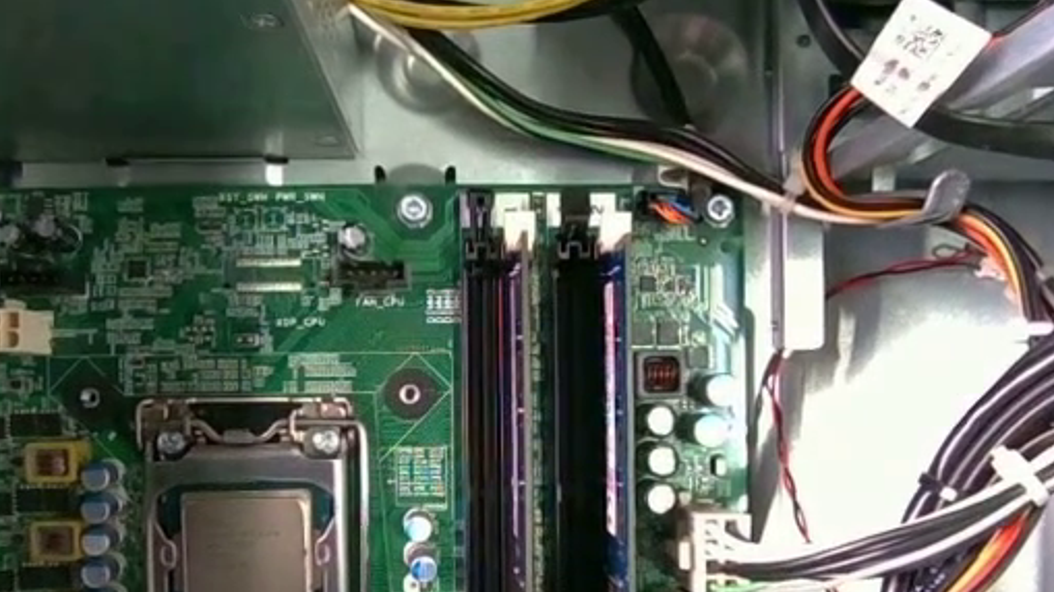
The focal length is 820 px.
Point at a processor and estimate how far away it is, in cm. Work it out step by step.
Position in the image: (245, 559)
Endpoints: (183, 560), (315, 560)
Span in the image = 315 − 183 = 132 px
Physical span ≈ 3.0 cm
Distance from the camera = focal length × physical span / span in the image = 820 × 3.0 / 132 = 18.6 cm
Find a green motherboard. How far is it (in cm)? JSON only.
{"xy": [241, 270], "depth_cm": 19.3}
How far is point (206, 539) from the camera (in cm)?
18.7
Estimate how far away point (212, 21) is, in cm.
12.8
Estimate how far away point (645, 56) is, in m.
0.204
